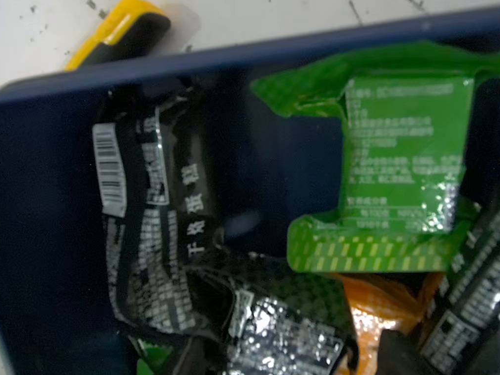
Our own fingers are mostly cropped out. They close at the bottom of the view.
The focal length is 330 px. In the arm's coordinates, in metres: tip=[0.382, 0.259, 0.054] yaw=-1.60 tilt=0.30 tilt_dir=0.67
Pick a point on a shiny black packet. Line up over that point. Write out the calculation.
Shiny black packet: pixel (275, 364)
Where the gripper would land: (289, 352)
Offset right in the image ≈ -0.003 m
Offset up in the image ≈ -0.001 m
Image right, in the arm's axes = (cos(yaw), sin(yaw)) = (cos(-1.60), sin(-1.60)) = (-0.029, -1.000)
Image up, in the arm's axes = (-sin(yaw), cos(yaw)) = (1.000, -0.029)
Move = offset right × image right + offset up × image up = -0.003 × (-0.029, -1.000) + (-0.001) × (1.000, -0.029) = (-0.001, 0.003) m
Goal = tip + move = (0.382, 0.259) + (-0.001, 0.003) = (0.381, 0.262) m
Distance to move = √((-0.001)² + 0.003²) = 0.003 m
Already lined up (within 0.02 m)? 0.003 < 0.02, so yes
